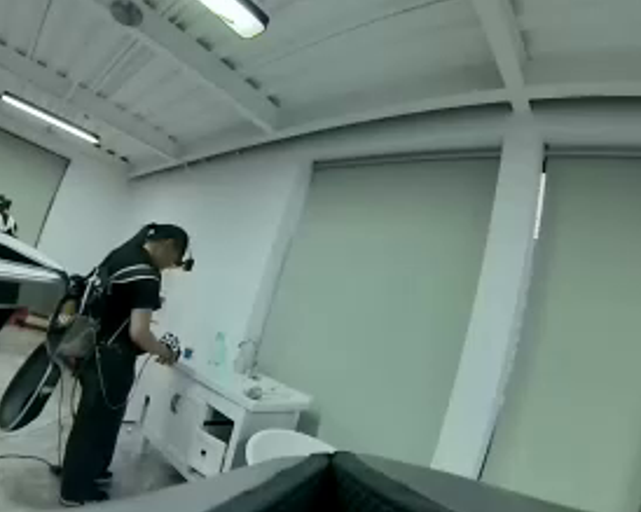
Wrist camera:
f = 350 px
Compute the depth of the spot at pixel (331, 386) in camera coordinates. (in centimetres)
207

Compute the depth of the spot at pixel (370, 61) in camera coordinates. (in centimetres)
199

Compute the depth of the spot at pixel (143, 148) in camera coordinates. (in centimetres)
417

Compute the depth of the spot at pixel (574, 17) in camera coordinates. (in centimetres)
122

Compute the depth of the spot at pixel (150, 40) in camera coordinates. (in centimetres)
195

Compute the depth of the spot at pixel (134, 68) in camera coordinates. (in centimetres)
258

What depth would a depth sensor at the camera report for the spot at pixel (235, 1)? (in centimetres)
140

